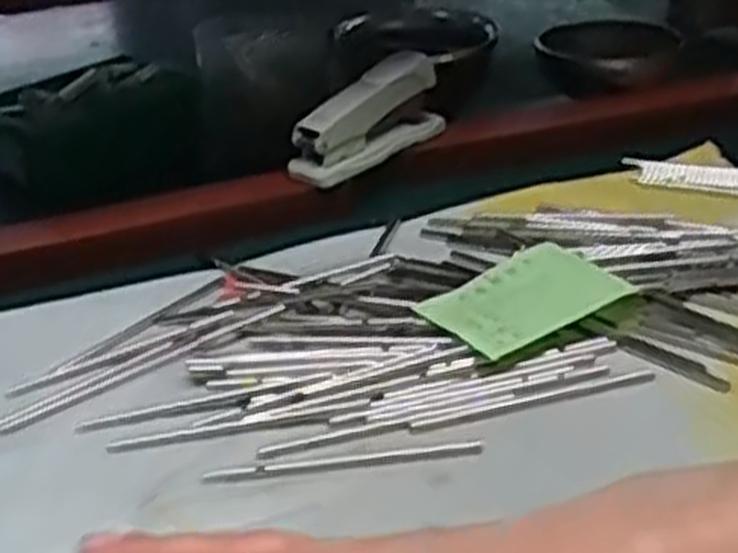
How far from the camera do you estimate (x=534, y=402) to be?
48.8 centimetres

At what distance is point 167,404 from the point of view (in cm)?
49.6

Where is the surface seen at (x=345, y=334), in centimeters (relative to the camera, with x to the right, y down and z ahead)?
(-1.2, 2.9, 54.2)

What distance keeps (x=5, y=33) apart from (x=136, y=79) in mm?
339

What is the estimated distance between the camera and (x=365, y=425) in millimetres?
479

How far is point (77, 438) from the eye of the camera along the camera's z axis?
47.9 cm

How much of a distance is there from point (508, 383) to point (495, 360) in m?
0.01

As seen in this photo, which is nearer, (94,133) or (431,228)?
(431,228)

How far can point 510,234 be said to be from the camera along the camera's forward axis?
622 millimetres

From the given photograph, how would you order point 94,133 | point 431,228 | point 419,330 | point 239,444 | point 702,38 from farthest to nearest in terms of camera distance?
1. point 702,38
2. point 94,133
3. point 431,228
4. point 419,330
5. point 239,444

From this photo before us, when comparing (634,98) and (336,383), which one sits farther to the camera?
(634,98)

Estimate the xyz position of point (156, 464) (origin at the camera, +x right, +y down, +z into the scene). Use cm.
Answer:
(-9.1, 8.1, 45.9)

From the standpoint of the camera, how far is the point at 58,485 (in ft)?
1.49

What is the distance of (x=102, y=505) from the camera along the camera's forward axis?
17.37 inches

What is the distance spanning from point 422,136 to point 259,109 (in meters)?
0.13

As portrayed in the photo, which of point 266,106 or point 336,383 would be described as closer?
point 336,383

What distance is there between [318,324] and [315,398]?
0.231 ft

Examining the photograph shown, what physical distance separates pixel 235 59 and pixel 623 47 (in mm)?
278

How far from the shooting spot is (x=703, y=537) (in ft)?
0.82

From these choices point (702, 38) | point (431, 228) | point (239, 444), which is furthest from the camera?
point (702, 38)

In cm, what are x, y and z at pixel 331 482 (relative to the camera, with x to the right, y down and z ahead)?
(-1.5, 8.6, 44.7)

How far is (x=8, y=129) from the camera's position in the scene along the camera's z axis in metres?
0.70

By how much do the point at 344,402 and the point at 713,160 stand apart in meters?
0.33
